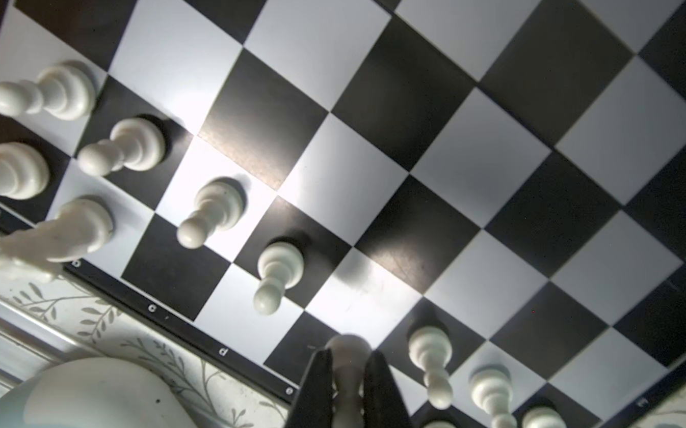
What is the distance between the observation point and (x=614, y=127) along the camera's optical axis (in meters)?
0.101

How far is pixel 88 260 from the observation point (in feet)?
0.435

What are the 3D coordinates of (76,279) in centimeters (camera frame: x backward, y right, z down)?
(-13.5, -10.1, 2.2)

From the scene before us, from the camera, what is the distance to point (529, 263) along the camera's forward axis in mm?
121

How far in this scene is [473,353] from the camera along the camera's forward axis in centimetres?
13.8

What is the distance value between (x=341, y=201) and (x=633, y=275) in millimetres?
105

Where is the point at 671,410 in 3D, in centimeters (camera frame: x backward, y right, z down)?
(-16.5, 15.2, 8.4)

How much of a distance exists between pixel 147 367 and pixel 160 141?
117mm

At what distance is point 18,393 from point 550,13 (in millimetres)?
238

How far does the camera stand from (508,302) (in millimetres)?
128

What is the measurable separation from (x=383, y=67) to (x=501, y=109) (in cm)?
3.8

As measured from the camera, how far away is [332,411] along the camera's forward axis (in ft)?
0.273

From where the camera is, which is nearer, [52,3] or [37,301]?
[52,3]

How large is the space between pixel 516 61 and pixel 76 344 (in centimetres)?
21.9

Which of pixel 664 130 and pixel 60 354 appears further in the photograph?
pixel 60 354

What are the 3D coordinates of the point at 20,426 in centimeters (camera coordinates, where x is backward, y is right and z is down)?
(-14.4, -12.4, 7.6)

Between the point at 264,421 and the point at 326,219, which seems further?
the point at 264,421

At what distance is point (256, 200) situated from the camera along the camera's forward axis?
4.66 inches

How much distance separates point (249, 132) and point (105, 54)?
0.049 metres

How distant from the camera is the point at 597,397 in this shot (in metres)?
0.143

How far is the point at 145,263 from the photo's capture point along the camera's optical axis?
0.132m
